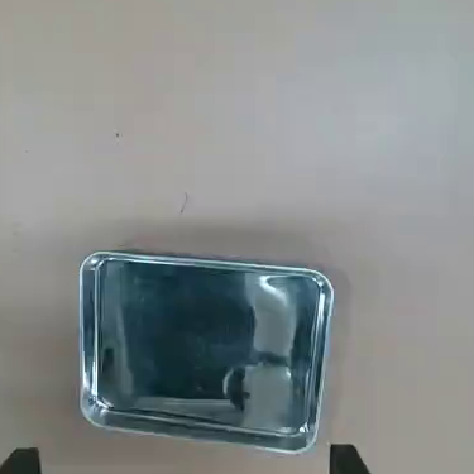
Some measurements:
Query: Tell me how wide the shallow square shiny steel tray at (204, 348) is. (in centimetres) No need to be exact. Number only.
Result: 27
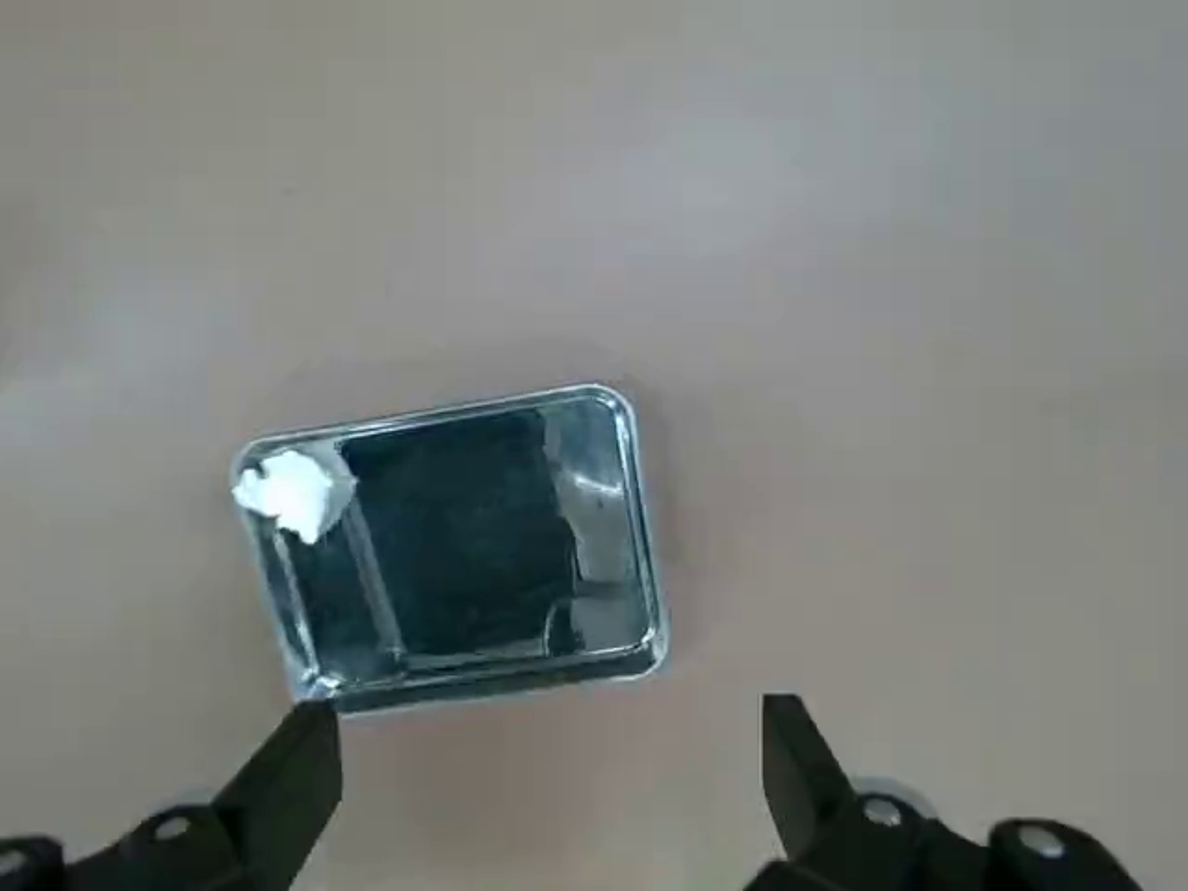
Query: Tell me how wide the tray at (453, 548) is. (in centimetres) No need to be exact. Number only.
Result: 26
